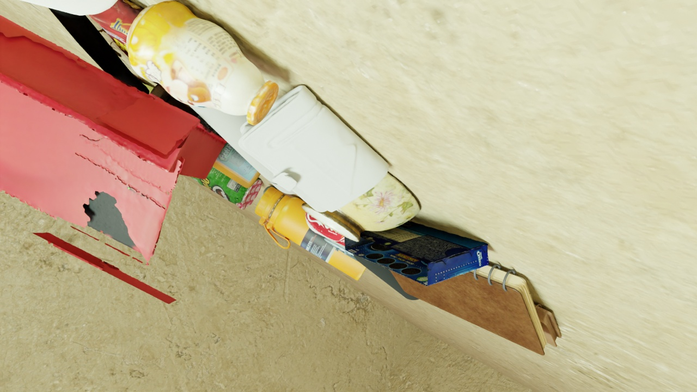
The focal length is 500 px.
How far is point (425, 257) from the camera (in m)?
0.528
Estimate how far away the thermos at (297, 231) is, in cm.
93.2
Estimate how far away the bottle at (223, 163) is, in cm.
60.8
